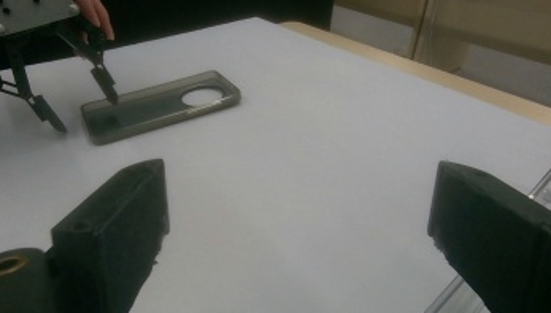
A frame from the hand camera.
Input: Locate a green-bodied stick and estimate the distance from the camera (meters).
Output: green-bodied stick not visible
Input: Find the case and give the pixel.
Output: (157, 105)
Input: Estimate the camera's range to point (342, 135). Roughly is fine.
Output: 0.34 m
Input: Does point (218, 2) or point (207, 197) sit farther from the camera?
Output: point (218, 2)
